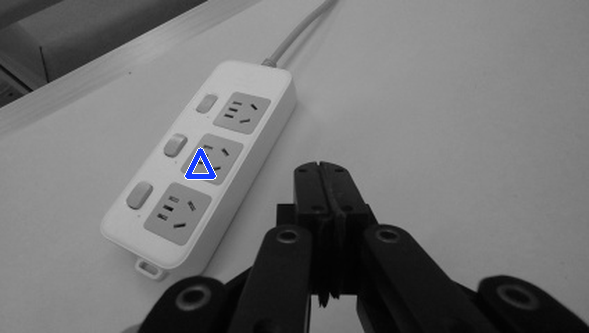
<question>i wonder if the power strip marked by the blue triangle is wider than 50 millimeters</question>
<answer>Yes.</answer>
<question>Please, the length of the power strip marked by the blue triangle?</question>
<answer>175 millimeters.</answer>
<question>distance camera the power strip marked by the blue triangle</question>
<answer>206 millimeters.</answer>
